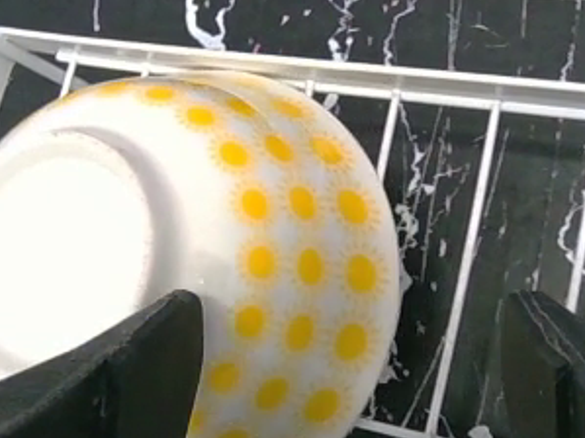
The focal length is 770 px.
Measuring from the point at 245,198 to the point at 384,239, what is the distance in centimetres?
3.9

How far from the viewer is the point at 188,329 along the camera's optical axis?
0.144 meters

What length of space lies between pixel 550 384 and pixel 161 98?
0.105 metres

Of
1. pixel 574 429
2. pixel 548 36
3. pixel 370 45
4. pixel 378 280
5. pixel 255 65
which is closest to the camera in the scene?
pixel 574 429

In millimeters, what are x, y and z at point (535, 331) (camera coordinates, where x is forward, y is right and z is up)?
(120, 39, -18)

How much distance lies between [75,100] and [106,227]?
0.039 m

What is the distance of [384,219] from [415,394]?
0.228 ft

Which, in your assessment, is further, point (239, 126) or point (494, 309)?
point (494, 309)

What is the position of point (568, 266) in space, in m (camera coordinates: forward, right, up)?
(0.217, 0.081, -0.014)

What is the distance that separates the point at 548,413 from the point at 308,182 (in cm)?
7.7

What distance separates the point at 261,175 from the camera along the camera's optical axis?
165 millimetres

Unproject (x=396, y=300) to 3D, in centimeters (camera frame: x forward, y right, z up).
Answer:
(18.4, 2.5, -2.0)

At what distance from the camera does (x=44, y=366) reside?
10.6 centimetres

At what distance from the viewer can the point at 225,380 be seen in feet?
0.529

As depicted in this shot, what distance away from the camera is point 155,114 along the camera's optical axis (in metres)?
0.171

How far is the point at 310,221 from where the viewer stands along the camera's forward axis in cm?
16.8

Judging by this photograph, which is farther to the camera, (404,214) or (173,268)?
(404,214)

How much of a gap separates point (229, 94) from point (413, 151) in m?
0.084

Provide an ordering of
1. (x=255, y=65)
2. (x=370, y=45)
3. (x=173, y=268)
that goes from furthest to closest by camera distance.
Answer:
(x=370, y=45) → (x=255, y=65) → (x=173, y=268)

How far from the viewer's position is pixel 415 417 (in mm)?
227

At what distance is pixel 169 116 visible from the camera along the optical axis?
17.0cm

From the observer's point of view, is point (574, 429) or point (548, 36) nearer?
point (574, 429)

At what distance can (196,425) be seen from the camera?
0.163 metres
